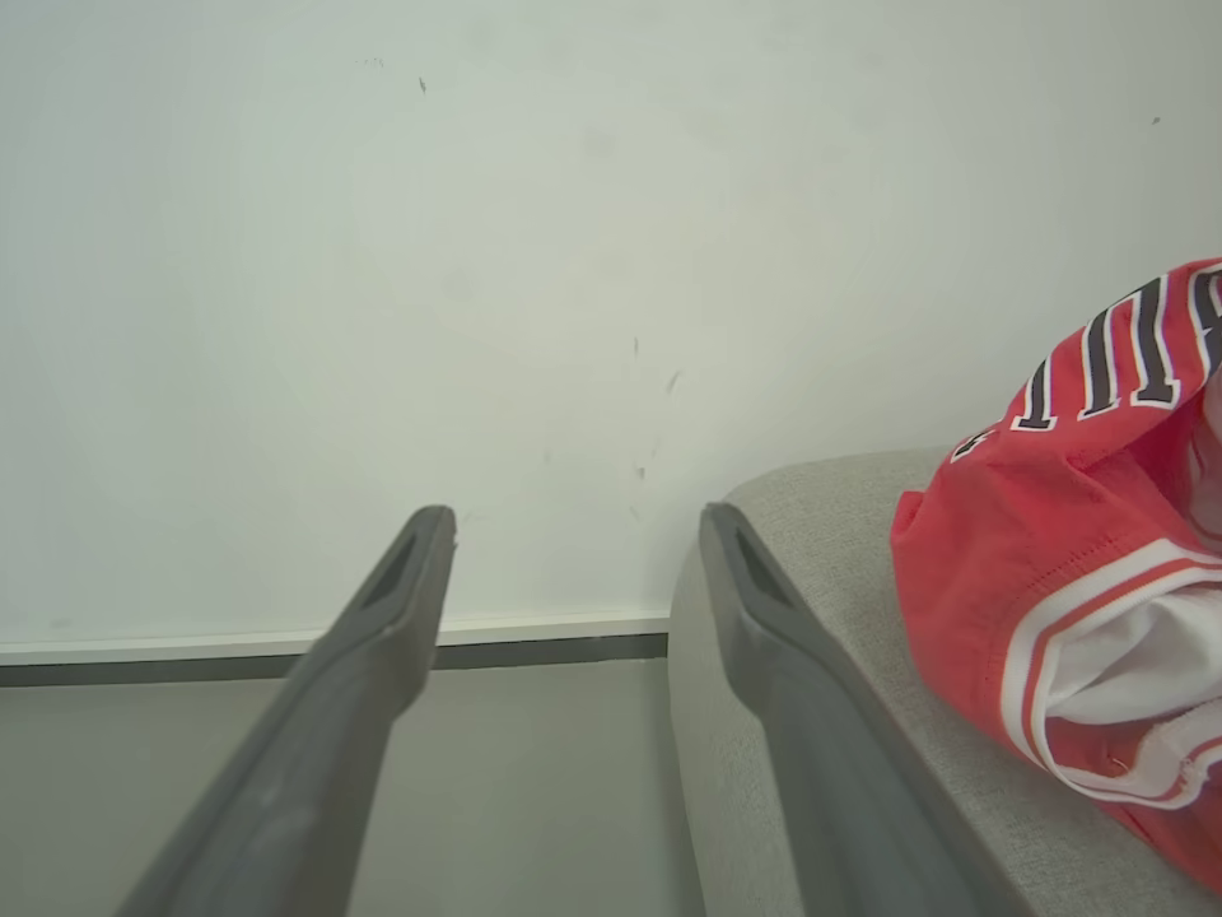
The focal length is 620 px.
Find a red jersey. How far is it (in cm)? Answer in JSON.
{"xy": [1155, 539], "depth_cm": 17.7}
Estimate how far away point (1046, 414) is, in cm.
20.1
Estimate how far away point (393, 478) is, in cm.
59.4
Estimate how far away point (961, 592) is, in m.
0.213
